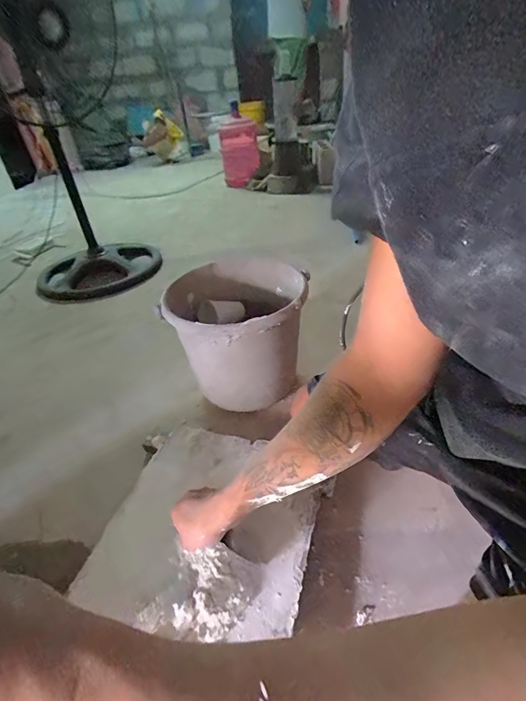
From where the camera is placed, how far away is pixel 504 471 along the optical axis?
1.099 ft

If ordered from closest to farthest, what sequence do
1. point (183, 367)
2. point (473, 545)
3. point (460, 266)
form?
point (460, 266)
point (473, 545)
point (183, 367)

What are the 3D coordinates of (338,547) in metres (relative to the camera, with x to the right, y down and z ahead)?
(0.115, 0.300, 0.549)

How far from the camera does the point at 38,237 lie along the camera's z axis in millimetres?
1563

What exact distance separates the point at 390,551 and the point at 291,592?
167 mm

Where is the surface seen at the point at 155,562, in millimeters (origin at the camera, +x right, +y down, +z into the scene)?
(-161, 316, 538)

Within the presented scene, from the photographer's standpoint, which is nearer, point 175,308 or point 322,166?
point 175,308

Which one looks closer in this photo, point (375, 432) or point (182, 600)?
point (375, 432)

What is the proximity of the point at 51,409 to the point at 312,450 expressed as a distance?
0.953 metres

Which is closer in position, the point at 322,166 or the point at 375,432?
the point at 375,432

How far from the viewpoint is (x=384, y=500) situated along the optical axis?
1.942 feet

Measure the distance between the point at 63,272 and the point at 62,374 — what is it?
474 millimetres

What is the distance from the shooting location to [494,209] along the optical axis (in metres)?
0.121

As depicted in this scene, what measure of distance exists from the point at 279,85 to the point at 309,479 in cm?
248.7

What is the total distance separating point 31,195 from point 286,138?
1.657 m

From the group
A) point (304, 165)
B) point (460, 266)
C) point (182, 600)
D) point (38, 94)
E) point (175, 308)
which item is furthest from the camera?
point (304, 165)

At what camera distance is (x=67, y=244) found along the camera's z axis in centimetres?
162.6

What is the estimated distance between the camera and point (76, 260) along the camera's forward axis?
132.3 centimetres

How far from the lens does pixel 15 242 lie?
1.526 m

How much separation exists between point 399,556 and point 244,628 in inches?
9.65

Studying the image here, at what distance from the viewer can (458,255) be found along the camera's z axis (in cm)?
12.8

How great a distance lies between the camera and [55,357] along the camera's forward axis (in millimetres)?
1012

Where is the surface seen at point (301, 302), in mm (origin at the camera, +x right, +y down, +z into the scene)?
(69, -87, 652)
